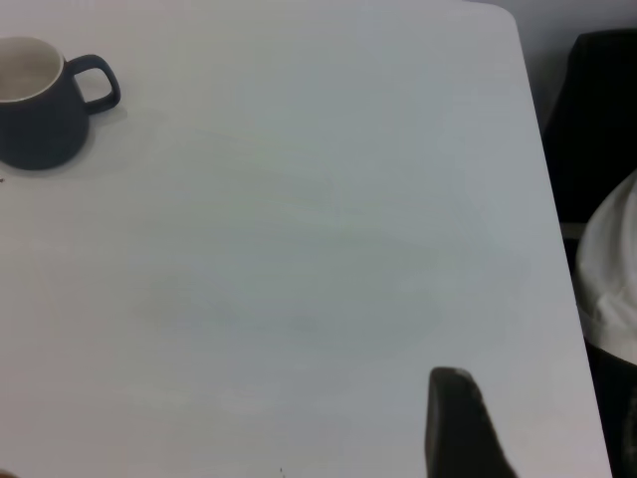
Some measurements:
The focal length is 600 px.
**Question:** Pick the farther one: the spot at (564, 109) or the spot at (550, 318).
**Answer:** The spot at (564, 109)

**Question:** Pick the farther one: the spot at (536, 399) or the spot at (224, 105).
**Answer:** The spot at (224, 105)

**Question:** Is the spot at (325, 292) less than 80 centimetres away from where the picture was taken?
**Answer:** Yes

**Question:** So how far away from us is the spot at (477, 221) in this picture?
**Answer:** Roughly 56.8 centimetres

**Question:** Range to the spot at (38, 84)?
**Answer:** Roughly 56.3 centimetres

